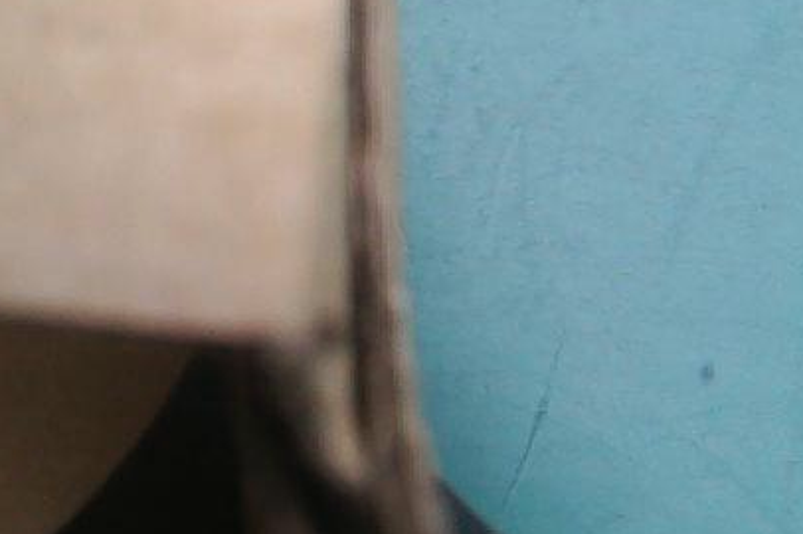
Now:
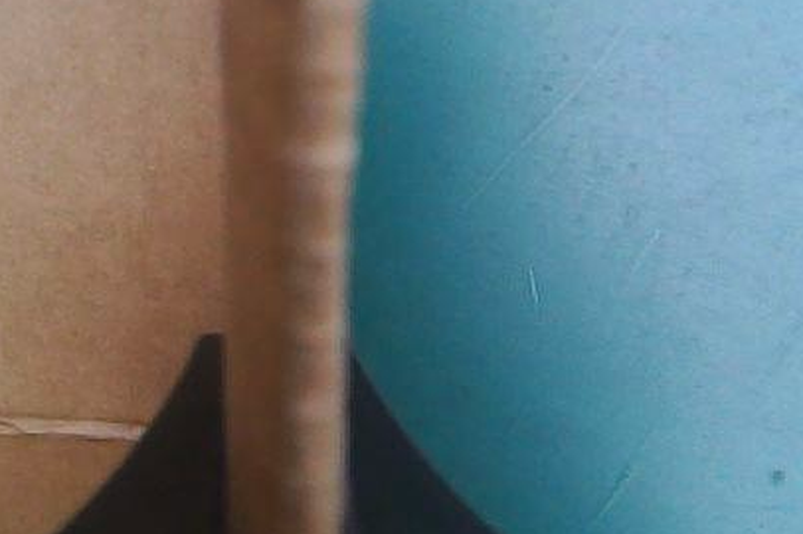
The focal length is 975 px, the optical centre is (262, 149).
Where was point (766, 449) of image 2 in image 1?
[685, 345]
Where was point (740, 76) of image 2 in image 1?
out of view
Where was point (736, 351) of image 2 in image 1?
[627, 242]
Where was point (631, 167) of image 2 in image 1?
[475, 70]
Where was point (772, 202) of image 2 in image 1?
[626, 78]
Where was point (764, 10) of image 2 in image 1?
out of view
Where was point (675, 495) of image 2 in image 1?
[601, 422]
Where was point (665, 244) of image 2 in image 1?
[527, 144]
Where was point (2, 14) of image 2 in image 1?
out of view
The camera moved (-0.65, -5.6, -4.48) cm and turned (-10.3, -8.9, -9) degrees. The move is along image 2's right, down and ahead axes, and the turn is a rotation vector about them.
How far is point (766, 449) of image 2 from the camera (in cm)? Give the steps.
In image 1: (685, 345)
Lens distortion: small
With the camera's turn undone = (685, 345) rotated by (10.3, 8.9, 9) degrees = (839, 255)
Shift in y = 255 - 449 = -194 px
Pixels from centre = 255 - 149 = 106 px
Depth = (focal length × move down - pixels from centre × move ahead) / shift = (975 × (-5.6) - 106 × (-4.48)) / (-194) = (-5460 - (-474.88)) / (-194) = -4985.12 / (-194) = 25.7 cm
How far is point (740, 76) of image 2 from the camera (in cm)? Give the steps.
In image 1: out of view, so can't triangulate
Estimated depth ≈ 26.8 cm
